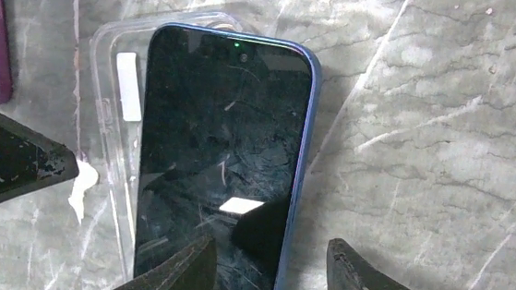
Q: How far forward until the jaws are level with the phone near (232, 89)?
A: 1.6 inches
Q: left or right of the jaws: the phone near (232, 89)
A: left
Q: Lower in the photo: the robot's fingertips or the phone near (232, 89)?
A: the robot's fingertips
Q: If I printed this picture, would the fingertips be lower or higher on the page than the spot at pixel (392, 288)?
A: higher
